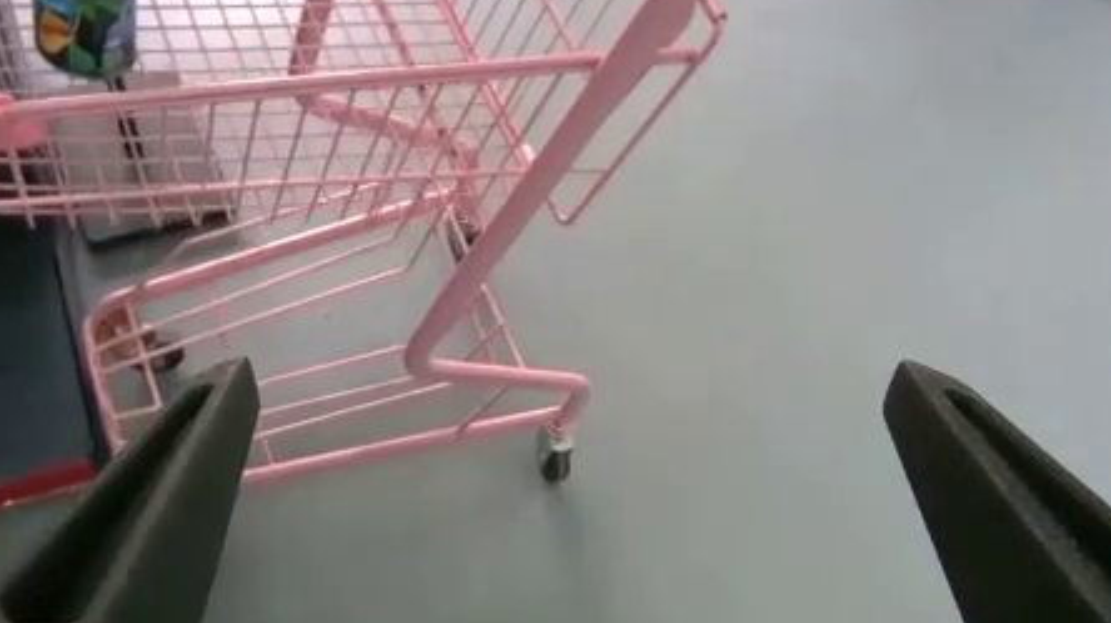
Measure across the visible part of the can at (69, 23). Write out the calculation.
Actual size ≈ 6.1 cm
Edge pixels: (36, 23), (133, 23)
Size in the image = 133 - 36 = 97 px
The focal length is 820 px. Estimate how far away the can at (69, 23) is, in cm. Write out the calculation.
Depth = focal length * actual size / size in the image = 820 * 6.1 / 97 = 51.6 cm
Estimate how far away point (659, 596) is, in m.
1.178
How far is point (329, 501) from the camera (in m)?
1.111
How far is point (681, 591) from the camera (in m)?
1.192
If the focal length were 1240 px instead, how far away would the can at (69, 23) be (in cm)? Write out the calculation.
Depth = focal length * actual size / size in the image = 1240 * 6.1 / 97 = 78.0 cm
